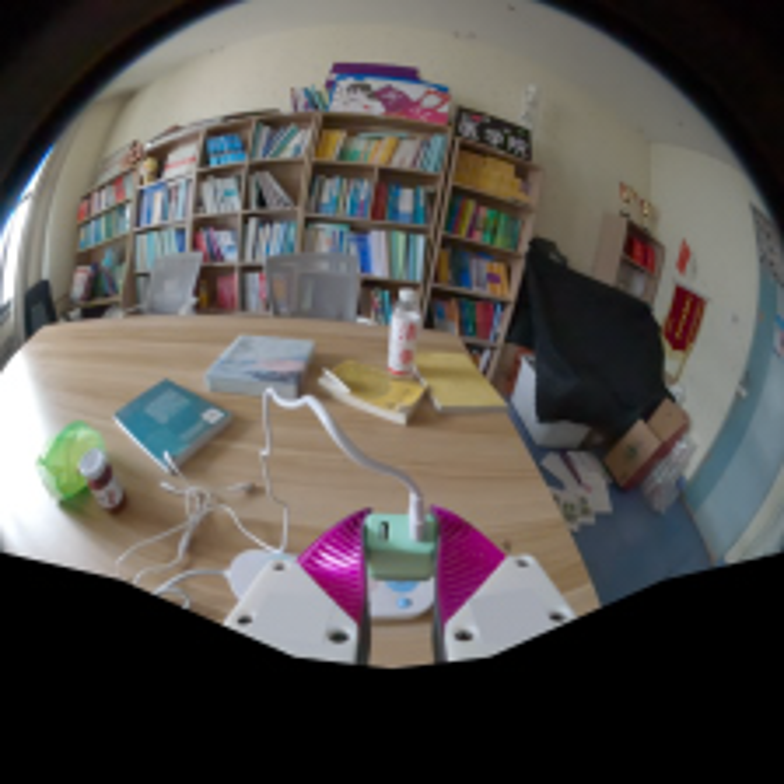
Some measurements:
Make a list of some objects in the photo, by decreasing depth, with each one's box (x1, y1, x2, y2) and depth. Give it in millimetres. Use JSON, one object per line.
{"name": "wooden bookshelf", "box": [592, 214, 665, 304], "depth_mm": 1825}
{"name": "cardboard box", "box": [511, 357, 588, 448], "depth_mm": 1696}
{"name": "black cloth", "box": [514, 252, 668, 438], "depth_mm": 1615}
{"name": "wooden bookshelf", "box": [424, 136, 542, 378], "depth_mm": 1608}
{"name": "gray chair", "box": [126, 252, 203, 315], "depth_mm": 1486}
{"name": "yellow book", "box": [378, 136, 399, 164], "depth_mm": 1415}
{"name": "gray chair", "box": [266, 252, 360, 322], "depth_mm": 1355}
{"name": "yellow book", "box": [416, 354, 508, 413], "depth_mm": 723}
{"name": "white plastic bottle", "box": [388, 287, 420, 378], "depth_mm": 647}
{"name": "yellow book", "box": [318, 360, 424, 424], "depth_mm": 631}
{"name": "light blue book", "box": [206, 336, 315, 399], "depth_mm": 609}
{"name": "teal book", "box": [116, 378, 231, 472], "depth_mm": 450}
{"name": "white cable", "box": [116, 455, 287, 584], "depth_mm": 356}

